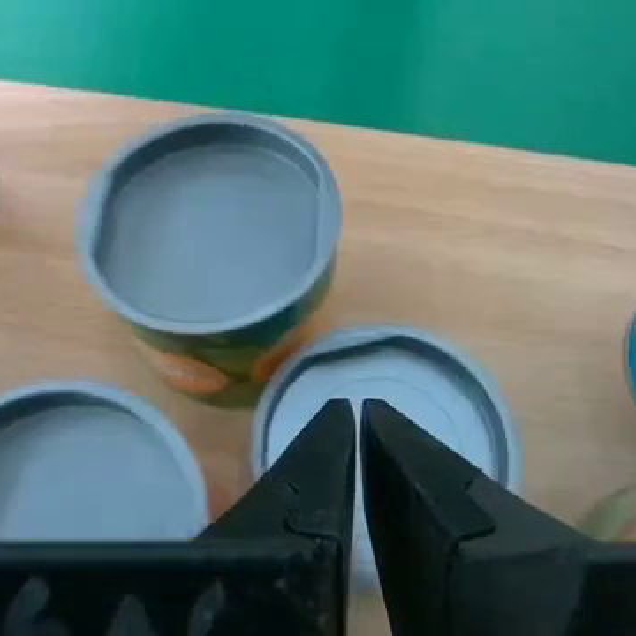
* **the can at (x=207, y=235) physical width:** 2.6 inches
